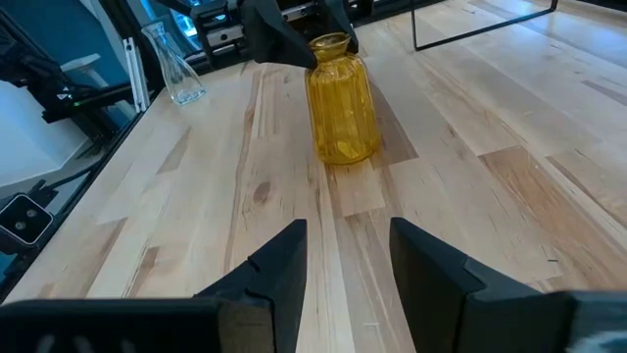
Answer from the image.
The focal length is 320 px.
the yellow vase size along longest axis:
0.114 m
grip width for the yellow vase:
0.054 m
camera-to-yellow vase distance:
0.287 m
